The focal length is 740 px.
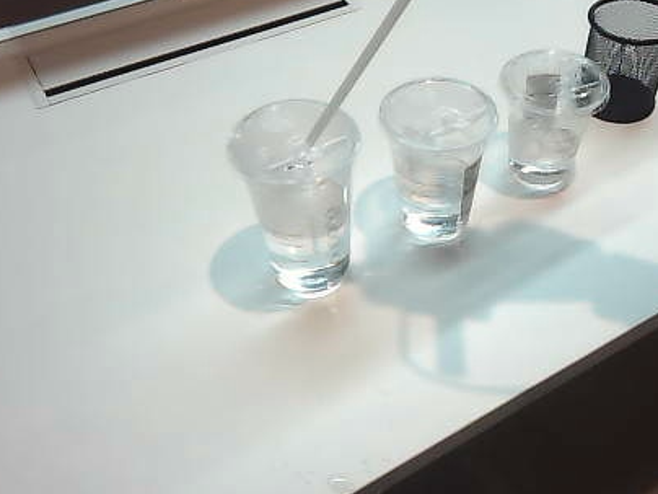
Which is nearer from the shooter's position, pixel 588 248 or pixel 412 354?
pixel 412 354

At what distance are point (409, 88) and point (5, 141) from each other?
17.19 inches

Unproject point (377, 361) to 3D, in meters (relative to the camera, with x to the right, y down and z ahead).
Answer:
(0.038, 0.090, 0.583)

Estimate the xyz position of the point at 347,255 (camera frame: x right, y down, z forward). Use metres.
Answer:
(0.016, 0.007, 0.629)

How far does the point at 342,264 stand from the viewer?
24.61 inches

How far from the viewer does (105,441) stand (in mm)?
557

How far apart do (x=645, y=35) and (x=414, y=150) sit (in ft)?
1.03

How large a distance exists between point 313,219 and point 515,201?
0.23 metres

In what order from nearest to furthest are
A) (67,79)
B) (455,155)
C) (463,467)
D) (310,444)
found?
1. (310,444)
2. (455,155)
3. (67,79)
4. (463,467)

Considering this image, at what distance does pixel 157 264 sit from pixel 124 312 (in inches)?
2.12

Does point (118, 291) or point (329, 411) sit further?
point (118, 291)

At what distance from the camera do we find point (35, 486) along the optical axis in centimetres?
53.8

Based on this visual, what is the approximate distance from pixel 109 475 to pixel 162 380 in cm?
7.8

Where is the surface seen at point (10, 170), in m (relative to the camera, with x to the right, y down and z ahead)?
(-0.310, -0.076, 0.766)

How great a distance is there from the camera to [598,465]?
1418 millimetres

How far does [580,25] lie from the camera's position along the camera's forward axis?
0.88 meters

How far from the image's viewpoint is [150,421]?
22.25 inches

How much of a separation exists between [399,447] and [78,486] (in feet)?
0.73

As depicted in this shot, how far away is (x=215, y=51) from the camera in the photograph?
890mm

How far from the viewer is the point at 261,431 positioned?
551 mm

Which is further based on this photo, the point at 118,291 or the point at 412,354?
the point at 118,291

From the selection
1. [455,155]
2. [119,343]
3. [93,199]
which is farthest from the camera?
[93,199]

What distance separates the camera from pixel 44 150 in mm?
783
